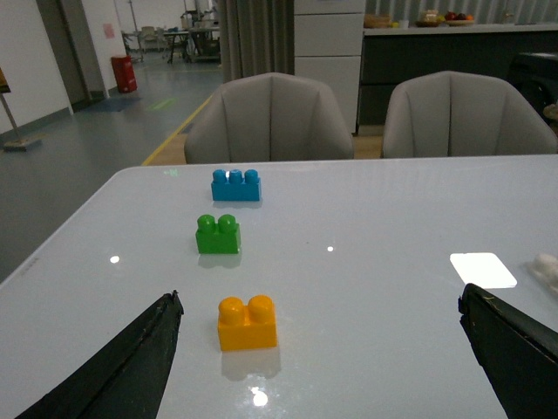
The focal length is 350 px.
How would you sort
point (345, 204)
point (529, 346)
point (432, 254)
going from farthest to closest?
point (345, 204), point (432, 254), point (529, 346)

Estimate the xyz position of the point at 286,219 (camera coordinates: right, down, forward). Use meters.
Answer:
(0.014, 0.009, 0.644)

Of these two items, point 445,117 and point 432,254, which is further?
point 445,117

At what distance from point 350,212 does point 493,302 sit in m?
0.578

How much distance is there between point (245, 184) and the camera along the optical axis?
68.9 centimetres

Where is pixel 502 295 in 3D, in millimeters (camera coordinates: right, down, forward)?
(289, 104, 445)

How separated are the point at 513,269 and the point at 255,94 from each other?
0.733 m

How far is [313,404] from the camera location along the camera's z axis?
0.334 m

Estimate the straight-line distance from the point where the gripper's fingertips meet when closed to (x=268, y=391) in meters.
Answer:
0.291

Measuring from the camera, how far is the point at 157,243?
587mm

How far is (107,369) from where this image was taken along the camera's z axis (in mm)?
69

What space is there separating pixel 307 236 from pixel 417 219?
210 millimetres

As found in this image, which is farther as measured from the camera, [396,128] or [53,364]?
[396,128]

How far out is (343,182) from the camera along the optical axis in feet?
2.581

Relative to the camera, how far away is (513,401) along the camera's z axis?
0.080 m

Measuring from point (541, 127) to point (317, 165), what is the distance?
2.016 ft

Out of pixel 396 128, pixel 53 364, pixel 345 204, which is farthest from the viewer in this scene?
pixel 396 128

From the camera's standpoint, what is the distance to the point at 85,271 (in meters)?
0.531

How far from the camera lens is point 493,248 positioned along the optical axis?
1.772ft

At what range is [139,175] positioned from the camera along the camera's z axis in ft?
2.819

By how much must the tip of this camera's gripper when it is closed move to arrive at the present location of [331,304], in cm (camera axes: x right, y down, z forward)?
(5.9, 9.4, 34.7)

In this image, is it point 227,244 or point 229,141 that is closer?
point 227,244

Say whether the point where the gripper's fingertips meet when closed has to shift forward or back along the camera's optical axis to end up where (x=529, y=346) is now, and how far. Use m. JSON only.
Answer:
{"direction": "back", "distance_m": 0.027}

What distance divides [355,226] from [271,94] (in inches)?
20.19

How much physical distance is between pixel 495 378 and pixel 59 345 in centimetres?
46.5

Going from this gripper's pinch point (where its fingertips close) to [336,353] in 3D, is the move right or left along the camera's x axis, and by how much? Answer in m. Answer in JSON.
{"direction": "right", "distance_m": 0.055}

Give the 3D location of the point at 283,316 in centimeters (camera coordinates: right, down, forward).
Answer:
(0.6, 12.6, 43.2)
